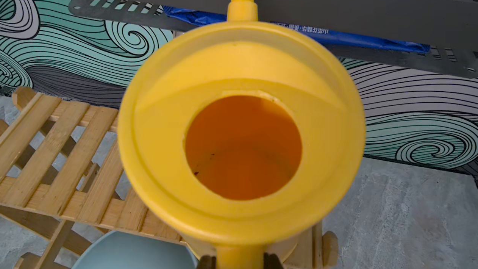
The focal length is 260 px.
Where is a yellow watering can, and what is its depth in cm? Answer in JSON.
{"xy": [194, 132], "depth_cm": 9.7}
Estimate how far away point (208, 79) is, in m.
0.10
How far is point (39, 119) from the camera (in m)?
0.25
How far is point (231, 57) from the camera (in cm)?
10.3
